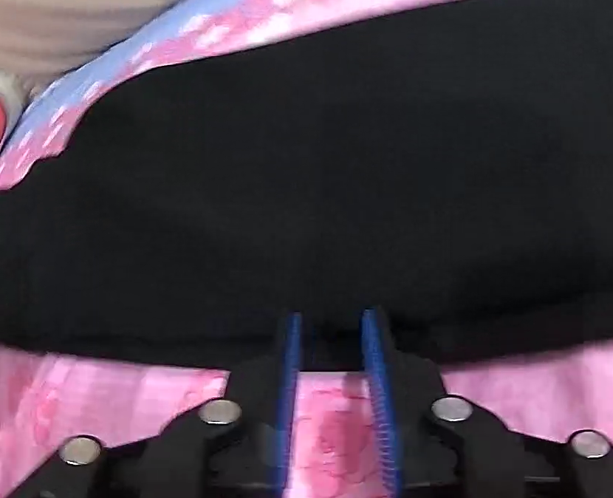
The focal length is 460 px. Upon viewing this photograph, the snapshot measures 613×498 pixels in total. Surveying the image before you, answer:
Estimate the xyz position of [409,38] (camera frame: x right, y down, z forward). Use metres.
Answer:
(0.049, -0.101, 0.200)

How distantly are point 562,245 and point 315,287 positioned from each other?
86mm

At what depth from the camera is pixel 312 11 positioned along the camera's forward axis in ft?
1.026

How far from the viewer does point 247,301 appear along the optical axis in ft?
0.593

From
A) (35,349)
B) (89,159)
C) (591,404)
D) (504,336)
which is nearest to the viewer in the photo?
(591,404)

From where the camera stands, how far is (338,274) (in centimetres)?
16.2

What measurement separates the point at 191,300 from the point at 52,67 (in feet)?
2.190

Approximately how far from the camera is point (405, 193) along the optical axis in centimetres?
16.1

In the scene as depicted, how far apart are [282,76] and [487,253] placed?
0.155 meters

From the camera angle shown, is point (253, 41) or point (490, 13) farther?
point (253, 41)

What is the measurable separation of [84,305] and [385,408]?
0.707 feet

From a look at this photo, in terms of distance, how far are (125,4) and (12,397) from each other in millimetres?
498

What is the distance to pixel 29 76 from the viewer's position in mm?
666

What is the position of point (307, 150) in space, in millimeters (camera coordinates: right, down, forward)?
(0, -43, 198)

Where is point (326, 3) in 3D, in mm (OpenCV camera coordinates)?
(14, -183, 308)

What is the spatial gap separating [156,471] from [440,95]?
0.539 feet

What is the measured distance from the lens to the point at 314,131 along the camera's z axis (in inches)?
7.89

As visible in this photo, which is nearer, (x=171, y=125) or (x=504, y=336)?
(x=504, y=336)

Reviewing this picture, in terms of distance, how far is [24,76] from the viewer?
0.669 meters

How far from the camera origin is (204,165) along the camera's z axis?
0.237m

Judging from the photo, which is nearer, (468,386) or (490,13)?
(468,386)

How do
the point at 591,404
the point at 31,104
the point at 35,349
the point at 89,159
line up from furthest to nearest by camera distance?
the point at 31,104 → the point at 89,159 → the point at 35,349 → the point at 591,404

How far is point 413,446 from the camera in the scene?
0.247 ft
